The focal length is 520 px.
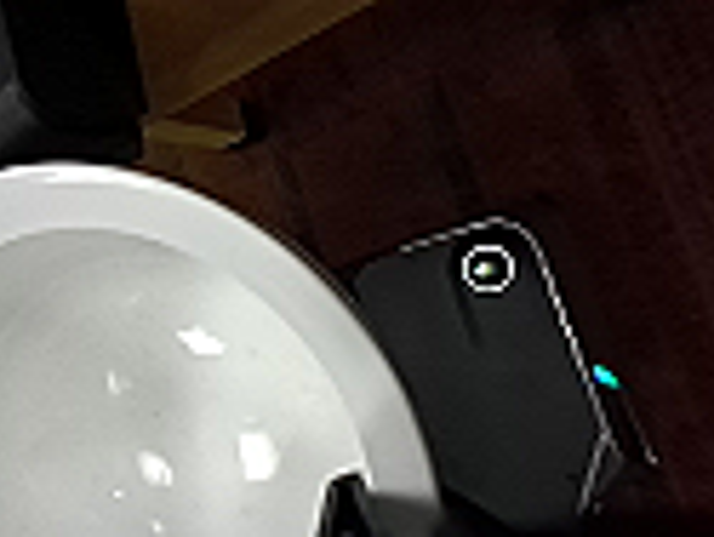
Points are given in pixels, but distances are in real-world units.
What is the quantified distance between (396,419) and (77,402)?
0.348 feet

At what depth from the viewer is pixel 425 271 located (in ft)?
2.03

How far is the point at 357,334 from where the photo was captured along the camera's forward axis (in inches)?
5.05

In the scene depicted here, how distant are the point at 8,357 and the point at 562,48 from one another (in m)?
0.84

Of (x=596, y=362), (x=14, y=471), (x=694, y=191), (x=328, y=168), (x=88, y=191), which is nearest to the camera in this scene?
(x=88, y=191)

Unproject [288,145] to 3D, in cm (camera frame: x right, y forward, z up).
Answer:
(-13.8, 102.6, 24.7)

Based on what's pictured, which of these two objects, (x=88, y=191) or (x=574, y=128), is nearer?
(x=88, y=191)

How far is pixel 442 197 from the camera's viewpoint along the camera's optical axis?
89.7 centimetres

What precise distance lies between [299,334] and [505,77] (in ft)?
2.67

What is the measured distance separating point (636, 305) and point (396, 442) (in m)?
0.77

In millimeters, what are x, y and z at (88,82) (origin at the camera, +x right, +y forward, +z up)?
(-100, 184, 70)

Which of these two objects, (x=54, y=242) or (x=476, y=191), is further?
(x=476, y=191)

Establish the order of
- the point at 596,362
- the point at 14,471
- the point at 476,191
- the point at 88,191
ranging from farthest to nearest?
the point at 476,191
the point at 596,362
the point at 14,471
the point at 88,191

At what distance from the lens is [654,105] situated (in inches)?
29.77

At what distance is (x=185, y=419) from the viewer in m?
0.16

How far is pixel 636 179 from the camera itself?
775 millimetres

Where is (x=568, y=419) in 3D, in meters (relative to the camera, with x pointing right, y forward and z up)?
(0.213, 0.549, -0.155)

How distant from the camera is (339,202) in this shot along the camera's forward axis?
98.7 centimetres

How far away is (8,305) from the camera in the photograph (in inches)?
5.79

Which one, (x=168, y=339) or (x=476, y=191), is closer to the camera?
(x=168, y=339)

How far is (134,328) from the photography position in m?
0.16

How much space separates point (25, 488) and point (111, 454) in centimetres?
2.8

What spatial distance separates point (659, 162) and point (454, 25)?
0.37 metres
